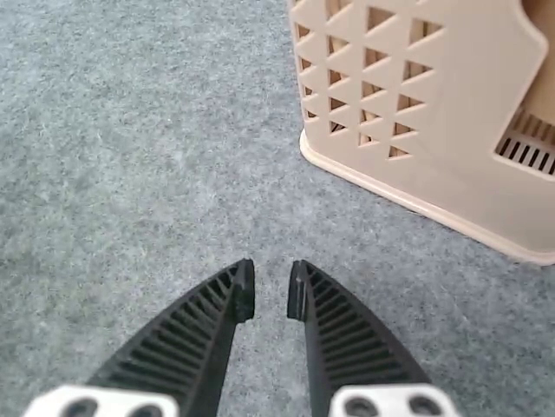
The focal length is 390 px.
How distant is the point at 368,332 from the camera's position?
97 millimetres

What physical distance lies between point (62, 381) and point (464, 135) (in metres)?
0.199

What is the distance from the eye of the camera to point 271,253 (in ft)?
0.642

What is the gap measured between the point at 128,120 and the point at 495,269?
0.227 metres

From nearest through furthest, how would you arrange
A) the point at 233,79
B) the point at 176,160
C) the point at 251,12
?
the point at 176,160 → the point at 233,79 → the point at 251,12

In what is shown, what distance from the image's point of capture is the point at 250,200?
213mm

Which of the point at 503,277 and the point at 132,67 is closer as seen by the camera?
the point at 503,277

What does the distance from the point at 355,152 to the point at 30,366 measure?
0.183 m

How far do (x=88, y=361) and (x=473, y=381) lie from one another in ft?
0.546

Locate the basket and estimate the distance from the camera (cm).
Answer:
(415, 104), 15.0 cm

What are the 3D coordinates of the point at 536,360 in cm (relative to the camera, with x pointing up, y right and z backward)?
(-6.2, 10.1, -15.9)

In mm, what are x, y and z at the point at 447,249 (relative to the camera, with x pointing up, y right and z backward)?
(-19, 77, -186)

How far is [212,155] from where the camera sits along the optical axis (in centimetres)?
23.1

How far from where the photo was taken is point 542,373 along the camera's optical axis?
0.156m

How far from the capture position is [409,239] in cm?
19.1

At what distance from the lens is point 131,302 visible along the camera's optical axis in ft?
0.625

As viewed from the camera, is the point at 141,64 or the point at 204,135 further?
the point at 141,64

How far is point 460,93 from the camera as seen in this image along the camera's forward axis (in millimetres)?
131
